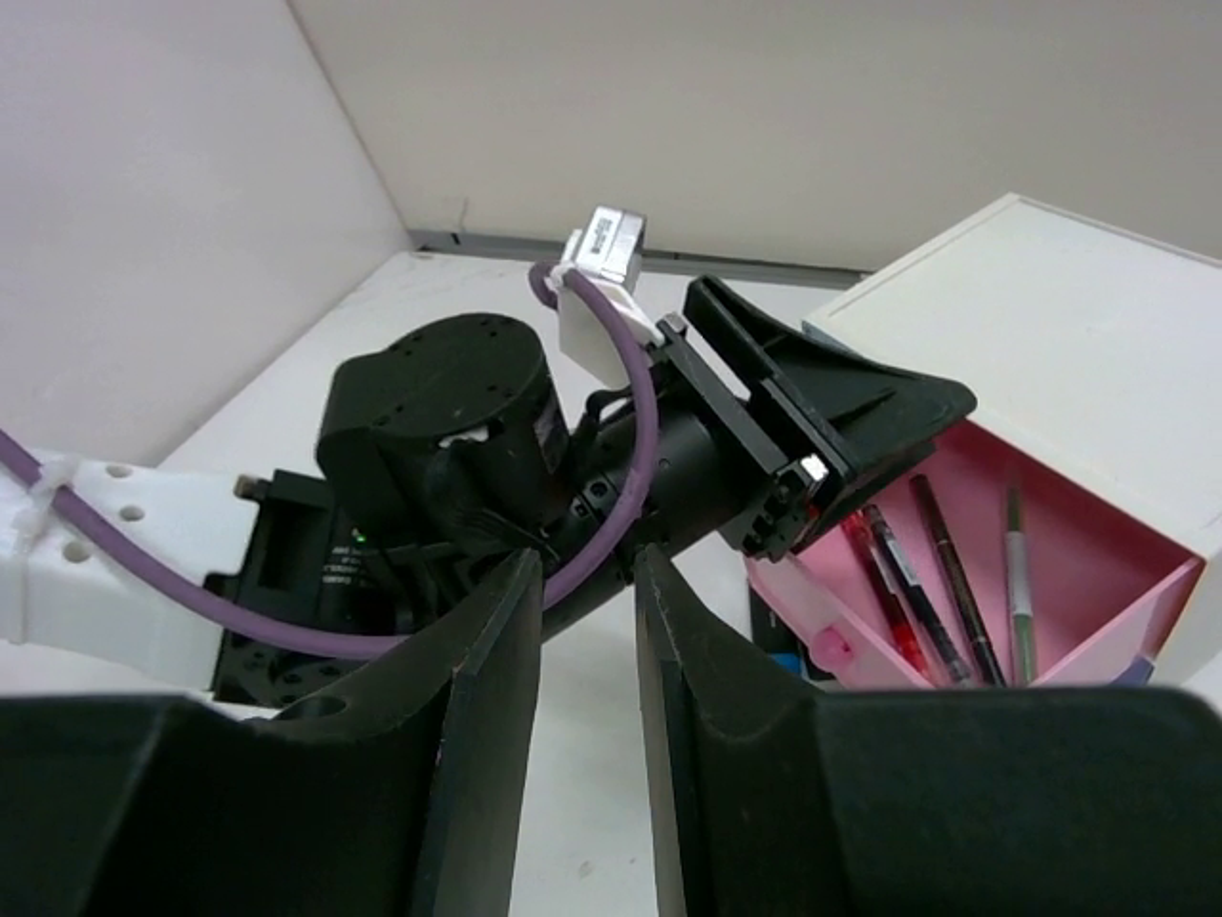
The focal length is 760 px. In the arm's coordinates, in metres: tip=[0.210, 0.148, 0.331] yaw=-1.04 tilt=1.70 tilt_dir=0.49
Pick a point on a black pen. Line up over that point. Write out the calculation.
Black pen: at (919, 600)
Going straight down, the gripper lands at: (719, 857)
Offset right in the image ~ 0.103 m
Offset up in the image ~ 0.130 m
Image right, in the arm's axes = (cos(yaw), sin(yaw)) = (cos(-1.04), sin(-1.04)) = (0.506, -0.862)
Image up, in the arm's axes = (-sin(yaw), cos(yaw)) = (0.862, 0.506)
Move = offset right * image right + offset up * image up = 0.103 * (0.506, -0.862) + 0.130 * (0.862, 0.506) = (0.164, -0.023) m
New position = tip + move = (0.210, 0.148) + (0.164, -0.023) = (0.374, 0.125) m
Distance to move = sqrt(0.164**2 + (-0.023)**2) = 0.166 m
Lined up already (within 0.02 m)? 0.166 >= 0.02, so no
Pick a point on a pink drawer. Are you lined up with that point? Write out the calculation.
Pink drawer: at (1114, 583)
Going straight down, the gripper lands at: (719, 857)
Offset right in the image ~ 0.192 m
Offset up in the image ~ 0.125 m
Image right, in the arm's axes = (cos(yaw), sin(yaw)) = (cos(-1.04), sin(-1.04)) = (0.506, -0.862)
Image up, in the arm's axes = (-sin(yaw), cos(yaw)) = (0.862, 0.506)
Move = offset right * image right + offset up * image up = 0.192 * (0.506, -0.862) + 0.125 * (0.862, 0.506) = (0.205, -0.102) m
New position = tip + move = (0.210, 0.148) + (0.205, -0.102) = (0.415, 0.046) m
Distance to move = sqrt(0.205**2 + (-0.102)**2) = 0.229 m
Lined up (within 0.02 m)? 0.229 >= 0.02, so no
